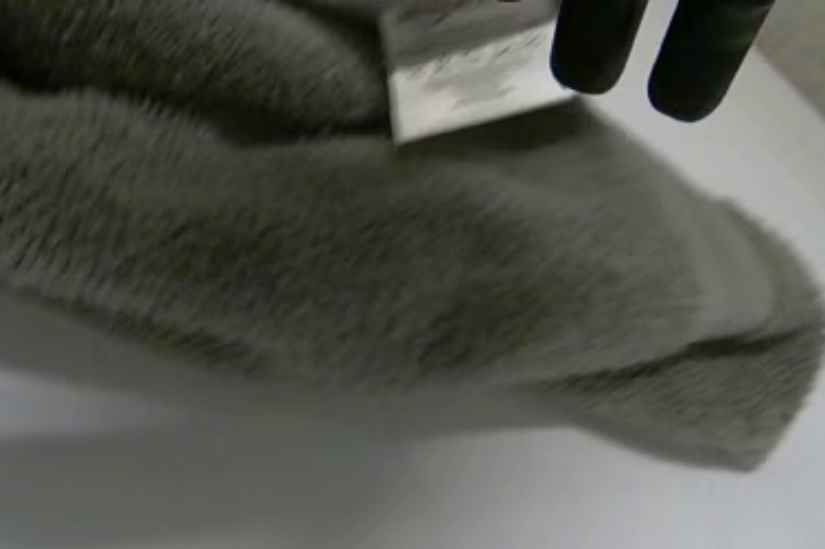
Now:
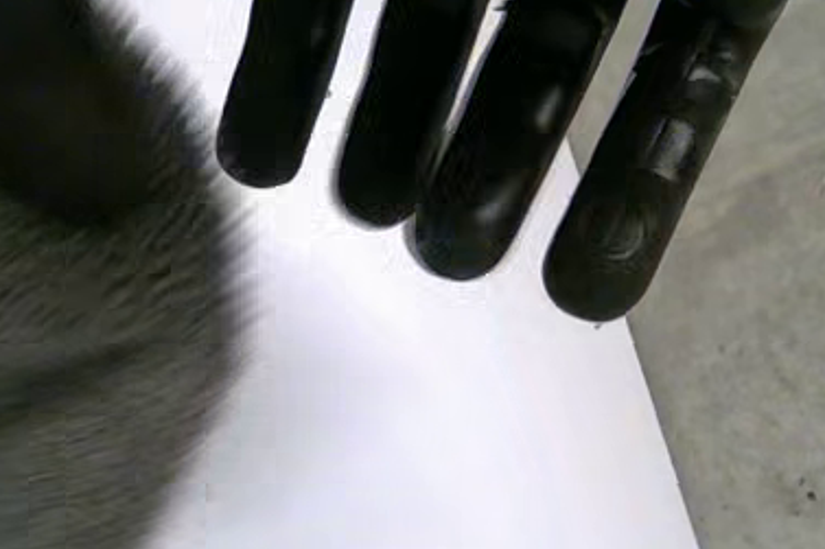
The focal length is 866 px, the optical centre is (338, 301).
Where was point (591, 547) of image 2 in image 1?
out of view
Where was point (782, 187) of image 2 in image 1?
out of view
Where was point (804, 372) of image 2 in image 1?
out of view
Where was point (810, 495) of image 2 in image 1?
out of view
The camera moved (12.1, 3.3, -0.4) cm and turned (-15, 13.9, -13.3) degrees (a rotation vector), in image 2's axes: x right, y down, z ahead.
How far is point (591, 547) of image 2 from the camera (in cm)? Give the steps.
Same point in image 1: out of view, so can't triangulate
Depth ≈ 47.9 cm
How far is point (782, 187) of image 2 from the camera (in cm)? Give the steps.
Same point in image 1: out of view, so can't triangulate
Depth ≈ 55.1 cm
